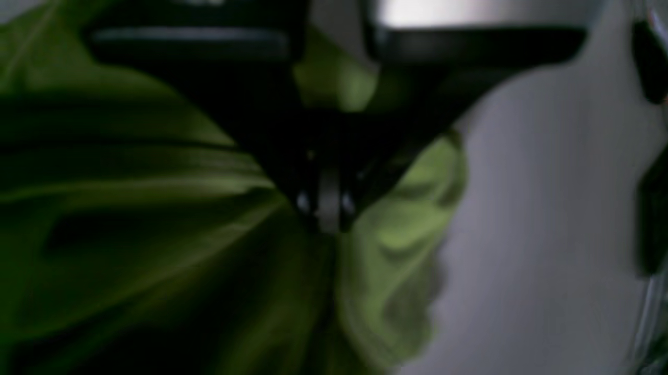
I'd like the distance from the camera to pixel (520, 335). About 8.0 inches from the camera.
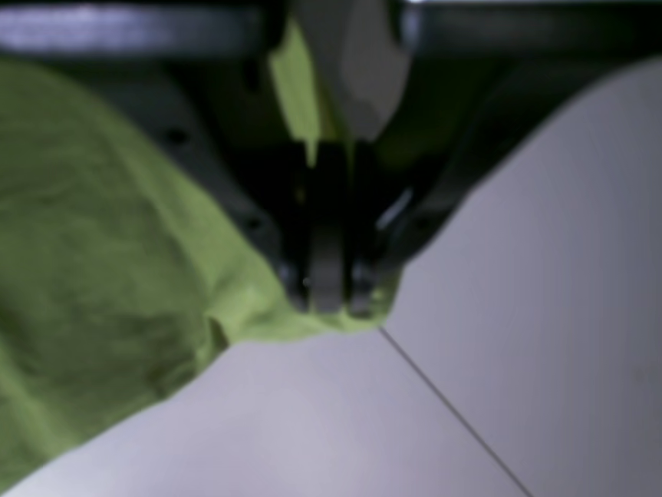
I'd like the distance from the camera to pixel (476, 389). About 7.9 inches from the camera.
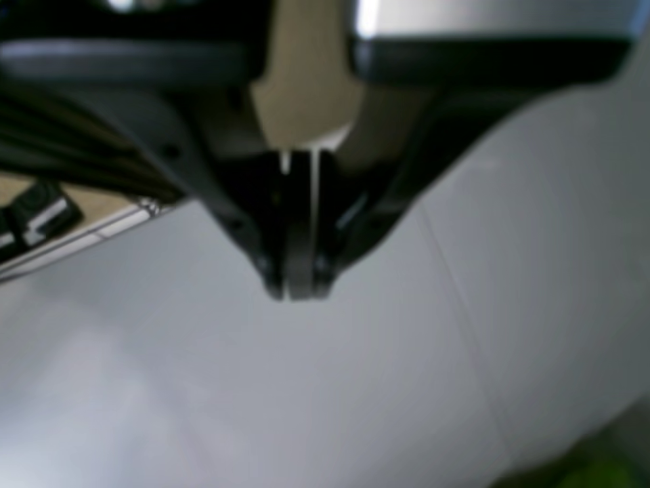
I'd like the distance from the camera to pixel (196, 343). About 7.4 inches from the camera.
